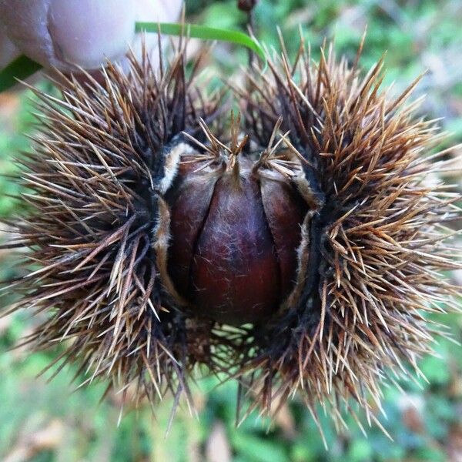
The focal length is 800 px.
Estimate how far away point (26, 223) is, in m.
0.119
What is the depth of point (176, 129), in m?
0.128
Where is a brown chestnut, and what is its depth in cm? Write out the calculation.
Position in the image: (233, 236)
Edge pixels: (230, 156), (236, 324)
Span in the image = sqrt((236 - 230)^2 + (324 - 156)^2) = 168 px
Physical span ≈ 2.5 cm
Depth = focal length * physical span / span in the image = 800 * 2.5 / 168 = 11.9 cm
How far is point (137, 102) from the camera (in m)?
0.121
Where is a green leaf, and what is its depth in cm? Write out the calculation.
Position in the image: (203, 35)
Edge pixels: (137, 22), (262, 47)
Span in the image = sqrt((262 - 137)^2 + (47 - 22)^2) = 127 px
Physical span ≈ 1.9 cm
Depth = focal length * physical span / span in the image = 800 * 1.9 / 127 = 12.0 cm
